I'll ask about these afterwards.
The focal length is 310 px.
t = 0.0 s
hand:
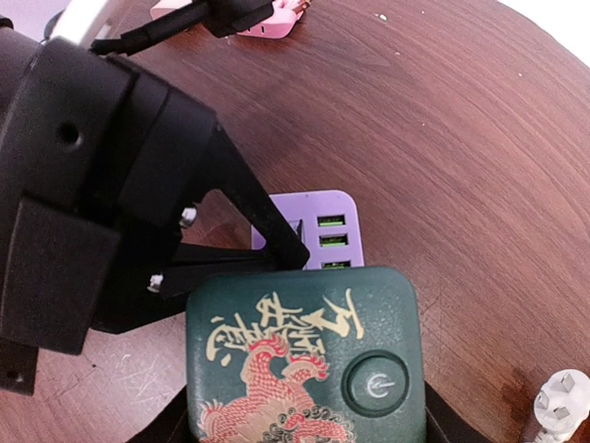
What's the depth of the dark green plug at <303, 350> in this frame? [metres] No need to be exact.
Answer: 0.06
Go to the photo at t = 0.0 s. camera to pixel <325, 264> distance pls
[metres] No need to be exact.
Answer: 0.13
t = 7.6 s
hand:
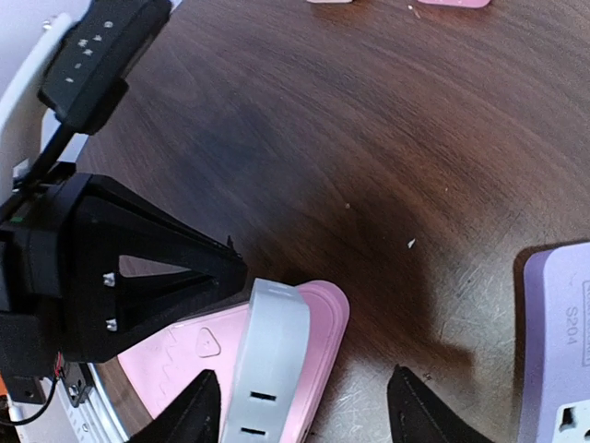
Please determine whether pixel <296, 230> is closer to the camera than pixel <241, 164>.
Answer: yes
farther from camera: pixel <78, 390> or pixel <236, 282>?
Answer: pixel <78, 390>
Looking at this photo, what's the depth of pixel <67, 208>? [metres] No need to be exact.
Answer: 0.08
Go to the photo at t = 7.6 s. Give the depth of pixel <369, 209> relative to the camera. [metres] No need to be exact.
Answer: 0.16
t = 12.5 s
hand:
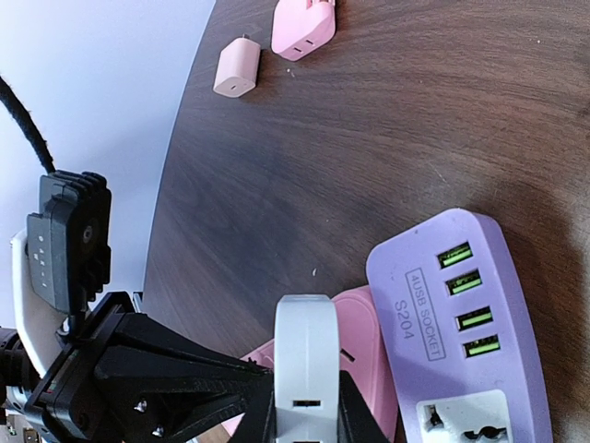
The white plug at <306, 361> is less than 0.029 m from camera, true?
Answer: no
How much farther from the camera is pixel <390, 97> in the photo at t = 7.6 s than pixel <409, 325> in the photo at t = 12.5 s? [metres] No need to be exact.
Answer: 0.06
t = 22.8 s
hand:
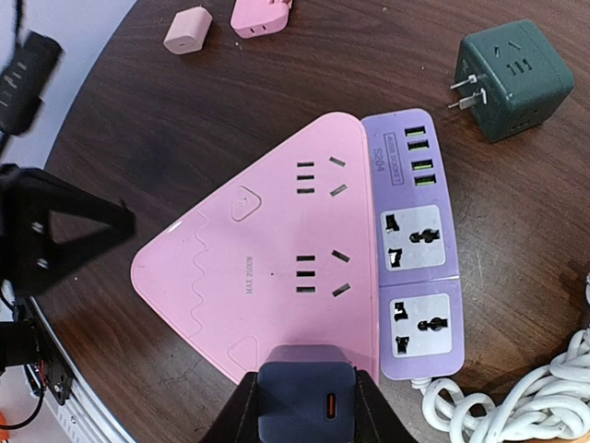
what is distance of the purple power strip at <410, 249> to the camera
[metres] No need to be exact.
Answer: 0.16
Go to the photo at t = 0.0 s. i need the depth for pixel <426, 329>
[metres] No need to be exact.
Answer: 0.15
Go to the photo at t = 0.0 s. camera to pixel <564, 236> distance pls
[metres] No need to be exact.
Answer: 0.16
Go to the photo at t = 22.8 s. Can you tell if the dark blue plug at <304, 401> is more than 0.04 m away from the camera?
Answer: yes
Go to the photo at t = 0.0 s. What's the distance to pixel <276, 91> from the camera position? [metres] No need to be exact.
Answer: 0.21
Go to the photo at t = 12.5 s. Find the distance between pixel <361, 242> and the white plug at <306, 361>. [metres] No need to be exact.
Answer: 0.10
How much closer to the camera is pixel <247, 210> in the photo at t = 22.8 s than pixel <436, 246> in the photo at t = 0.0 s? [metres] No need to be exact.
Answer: 0.03
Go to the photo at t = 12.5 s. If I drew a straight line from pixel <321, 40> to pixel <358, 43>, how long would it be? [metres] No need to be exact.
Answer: 0.03
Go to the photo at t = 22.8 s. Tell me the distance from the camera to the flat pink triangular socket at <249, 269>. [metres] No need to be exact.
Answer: 0.13
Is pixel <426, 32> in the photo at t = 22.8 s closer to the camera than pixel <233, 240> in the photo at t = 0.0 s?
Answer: no
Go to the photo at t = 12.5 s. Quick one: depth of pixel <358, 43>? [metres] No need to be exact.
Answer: 0.17
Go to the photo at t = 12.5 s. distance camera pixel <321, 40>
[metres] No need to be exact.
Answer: 0.19
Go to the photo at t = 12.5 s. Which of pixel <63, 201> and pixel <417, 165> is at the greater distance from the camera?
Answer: pixel <417, 165>
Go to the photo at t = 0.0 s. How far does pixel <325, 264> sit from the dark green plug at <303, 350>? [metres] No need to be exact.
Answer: 0.07
